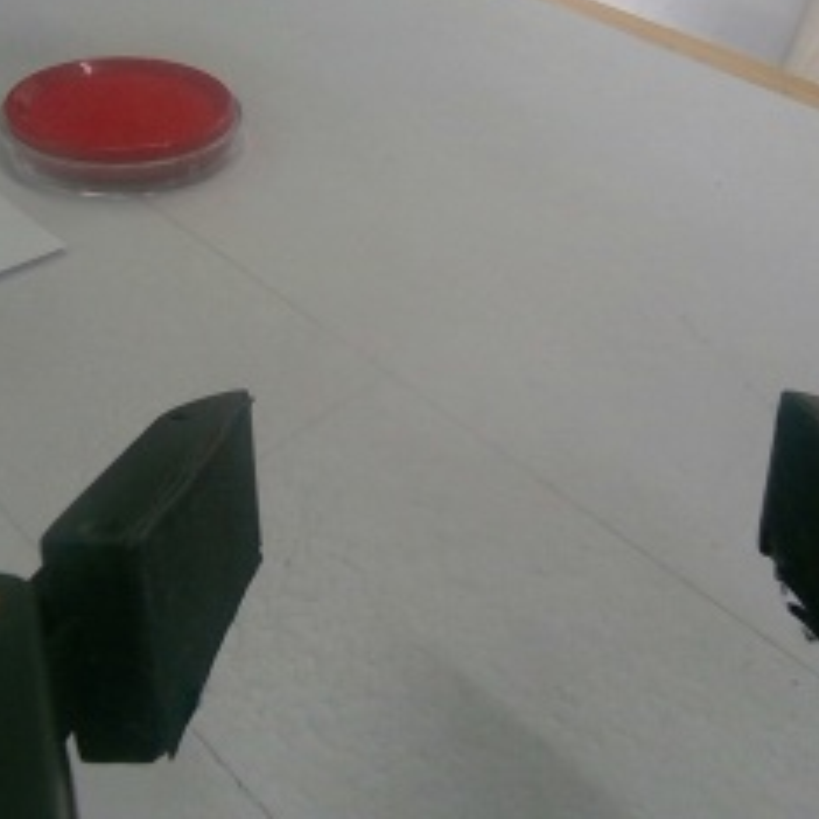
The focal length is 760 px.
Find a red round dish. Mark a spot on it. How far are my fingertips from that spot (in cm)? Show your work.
Where the fingertips would meet: pixel (502, 456), depth ≈ 11.2 cm
Red round dish: pixel (117, 124), depth ≈ 25.4 cm
Forward = object depth - fingertip depth = 25.4 - 11.2 = 14.2 cm
Right of the fingertips ≈ -11.8 cm
Down from the fingertips ≈ -10.1 cm
Distance = sqrt(forward^2 + right^2 + down^2) = sqrt(14.2^2 + (-11.8)^2 + (-10.1)^2) = 21.0 cm
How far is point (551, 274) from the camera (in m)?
0.245
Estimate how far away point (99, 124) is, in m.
0.252
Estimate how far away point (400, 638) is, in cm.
14.9
